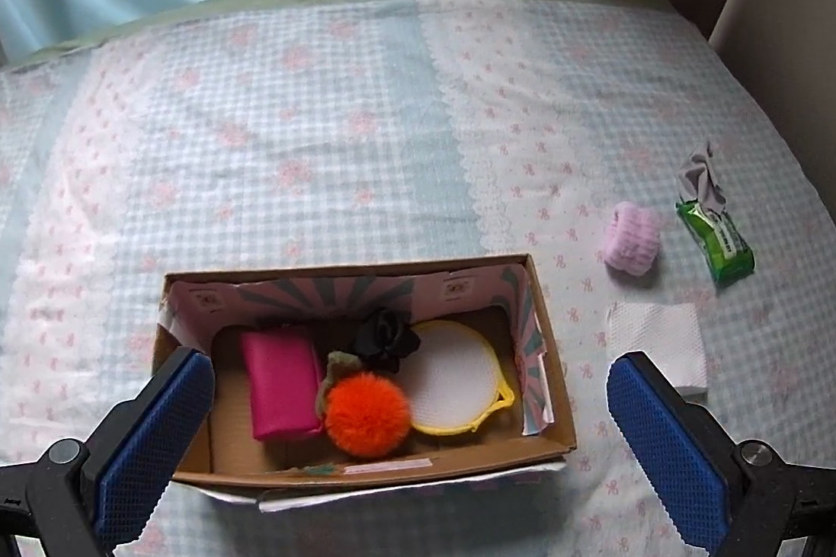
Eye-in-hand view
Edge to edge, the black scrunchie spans 5.3 cm.
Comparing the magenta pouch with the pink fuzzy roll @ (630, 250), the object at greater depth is the pink fuzzy roll.
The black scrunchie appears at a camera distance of 38.1 cm.
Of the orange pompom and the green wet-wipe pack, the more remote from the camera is the green wet-wipe pack.
